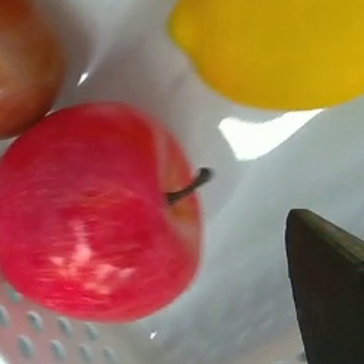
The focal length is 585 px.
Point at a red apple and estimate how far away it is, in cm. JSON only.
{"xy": [91, 212], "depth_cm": 18.0}
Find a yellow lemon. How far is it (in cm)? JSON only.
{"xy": [300, 11], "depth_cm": 18.8}
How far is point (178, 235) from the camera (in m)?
0.191
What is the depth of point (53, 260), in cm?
18.4
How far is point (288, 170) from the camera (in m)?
0.256
